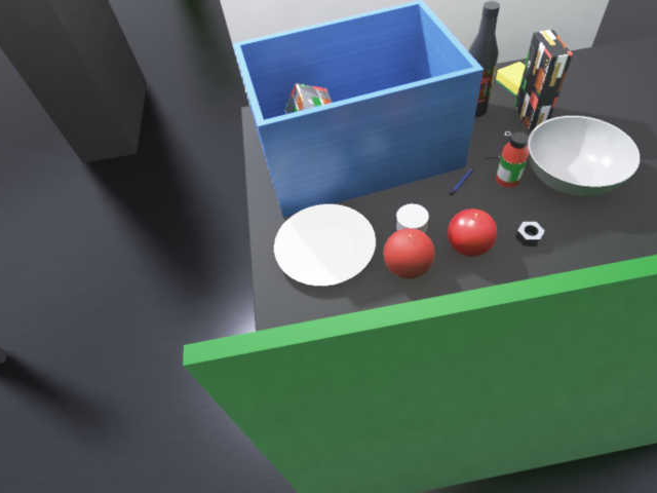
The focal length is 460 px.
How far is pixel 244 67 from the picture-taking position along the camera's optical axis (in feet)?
2.694

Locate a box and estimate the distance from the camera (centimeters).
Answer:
(542, 78), 87.7 centimeters

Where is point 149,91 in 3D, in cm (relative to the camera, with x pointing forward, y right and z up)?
(245.3, -94.1, 81.4)

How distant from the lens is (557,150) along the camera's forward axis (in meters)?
0.909

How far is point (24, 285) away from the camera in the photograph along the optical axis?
1.761 m

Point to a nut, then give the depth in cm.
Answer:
(531, 229), 80.6 cm

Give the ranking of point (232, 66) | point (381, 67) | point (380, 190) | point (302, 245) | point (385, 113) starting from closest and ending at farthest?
point (385, 113)
point (302, 245)
point (380, 190)
point (381, 67)
point (232, 66)

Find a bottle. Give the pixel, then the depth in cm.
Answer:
(512,160), 82.8 cm

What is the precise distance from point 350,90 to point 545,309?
0.711m

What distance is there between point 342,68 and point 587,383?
2.409 ft

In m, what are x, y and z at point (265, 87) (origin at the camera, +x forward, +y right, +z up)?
(0.949, -0.129, 0.325)

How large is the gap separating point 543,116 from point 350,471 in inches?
31.83

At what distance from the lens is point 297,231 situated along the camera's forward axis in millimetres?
857

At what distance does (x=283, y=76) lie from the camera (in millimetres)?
940

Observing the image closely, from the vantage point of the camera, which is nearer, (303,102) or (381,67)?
(303,102)

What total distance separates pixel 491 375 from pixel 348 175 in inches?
17.24

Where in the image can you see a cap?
[412,218]

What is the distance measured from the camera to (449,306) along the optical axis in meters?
0.426

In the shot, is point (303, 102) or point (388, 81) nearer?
point (303, 102)

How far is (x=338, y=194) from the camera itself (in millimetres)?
884

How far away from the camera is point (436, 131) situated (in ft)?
2.719
